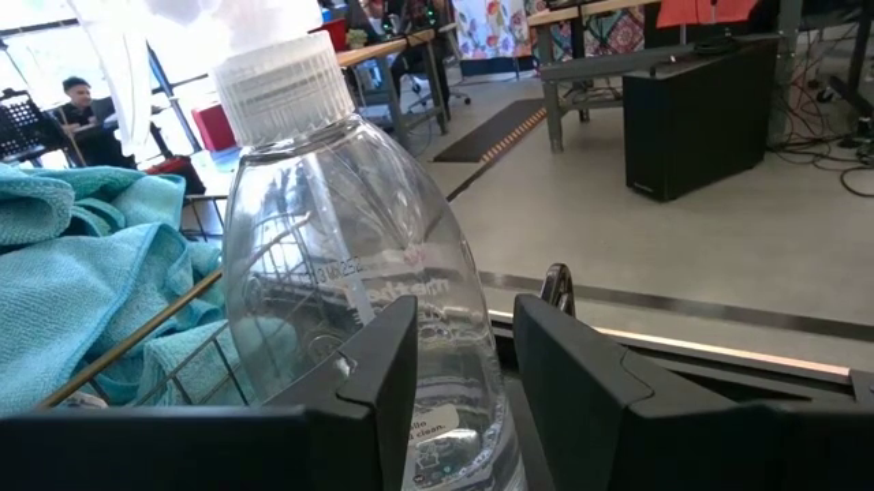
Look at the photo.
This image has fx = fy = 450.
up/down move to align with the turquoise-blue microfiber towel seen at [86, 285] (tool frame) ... 1.8in down.
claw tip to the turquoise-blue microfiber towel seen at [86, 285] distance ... 9.1in.
